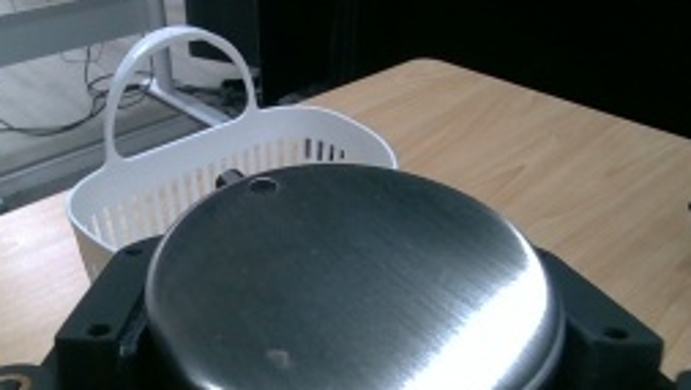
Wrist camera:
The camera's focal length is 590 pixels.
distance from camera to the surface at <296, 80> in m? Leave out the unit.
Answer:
1.78
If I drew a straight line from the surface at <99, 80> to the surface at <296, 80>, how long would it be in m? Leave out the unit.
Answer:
0.95
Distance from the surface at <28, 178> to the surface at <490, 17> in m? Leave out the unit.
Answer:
1.31
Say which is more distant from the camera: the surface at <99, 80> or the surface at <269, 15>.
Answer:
surface at <99, 80>
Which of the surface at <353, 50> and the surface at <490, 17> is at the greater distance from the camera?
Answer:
surface at <353, 50>
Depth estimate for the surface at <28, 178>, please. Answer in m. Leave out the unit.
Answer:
1.65
